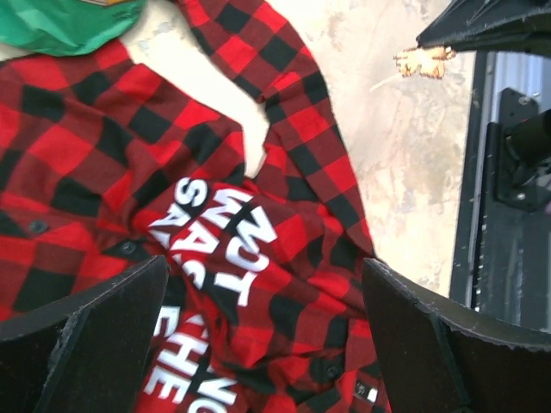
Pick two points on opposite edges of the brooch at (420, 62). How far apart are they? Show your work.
Physical size ≈ 4.0 cm
Opposite edges: (395, 62), (445, 62)
Size in the image = 445 − 395 = 50 px
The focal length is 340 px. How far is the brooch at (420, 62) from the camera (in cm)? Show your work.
Distance from the camera = focal length × physical size / size in the image = 340 × 4.0 / 50 = 27.2 cm
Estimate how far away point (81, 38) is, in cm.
34.3
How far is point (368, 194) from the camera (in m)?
0.427
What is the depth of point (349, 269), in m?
0.385
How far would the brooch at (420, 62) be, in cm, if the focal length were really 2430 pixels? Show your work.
Distance from the camera = focal length × physical size / size in the image = 2430 × 4.0 / 50 = 194.4 cm
